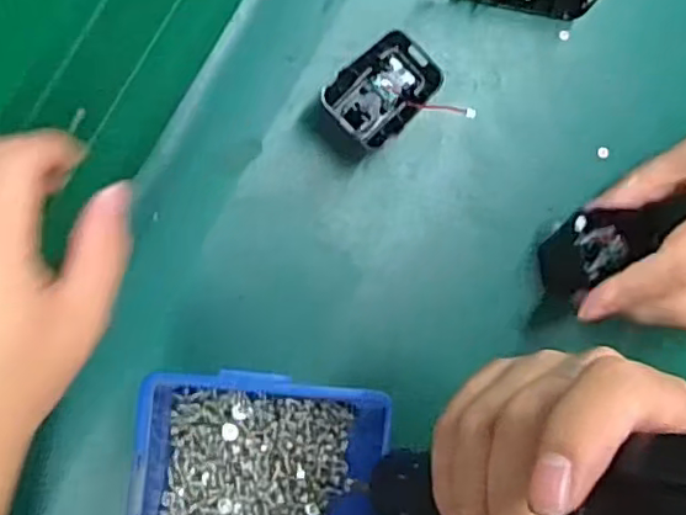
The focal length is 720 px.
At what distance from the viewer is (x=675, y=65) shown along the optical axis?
44.9 cm

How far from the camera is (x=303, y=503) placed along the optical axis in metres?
0.38

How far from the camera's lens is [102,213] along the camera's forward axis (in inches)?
11.46

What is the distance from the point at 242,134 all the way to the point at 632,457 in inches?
10.99

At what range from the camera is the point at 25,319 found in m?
0.26

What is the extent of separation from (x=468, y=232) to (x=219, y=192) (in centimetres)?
14.4

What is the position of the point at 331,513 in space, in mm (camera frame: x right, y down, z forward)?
(-6, 134, 382)

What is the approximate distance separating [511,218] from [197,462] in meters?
0.22

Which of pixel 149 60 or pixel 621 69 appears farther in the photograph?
pixel 621 69

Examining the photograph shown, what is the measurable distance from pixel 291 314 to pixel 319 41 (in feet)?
0.52

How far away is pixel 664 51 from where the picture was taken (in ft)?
1.47

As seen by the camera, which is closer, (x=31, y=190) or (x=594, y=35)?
(x=31, y=190)

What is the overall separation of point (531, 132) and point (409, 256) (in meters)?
0.10

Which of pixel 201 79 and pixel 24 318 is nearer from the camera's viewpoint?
pixel 24 318

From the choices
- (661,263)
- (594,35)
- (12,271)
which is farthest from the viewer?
(594,35)

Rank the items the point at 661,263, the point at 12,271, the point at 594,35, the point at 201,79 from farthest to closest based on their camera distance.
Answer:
the point at 594,35 → the point at 201,79 → the point at 661,263 → the point at 12,271

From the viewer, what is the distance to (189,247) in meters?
0.40

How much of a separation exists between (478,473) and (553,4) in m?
0.31

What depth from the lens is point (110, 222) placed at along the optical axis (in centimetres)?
29.5

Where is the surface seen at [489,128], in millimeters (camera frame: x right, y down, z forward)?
(85, -75, 426)

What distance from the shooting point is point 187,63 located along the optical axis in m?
0.41

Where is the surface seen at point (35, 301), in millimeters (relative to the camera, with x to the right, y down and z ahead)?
(-116, 16, 267)

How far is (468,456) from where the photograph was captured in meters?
0.22
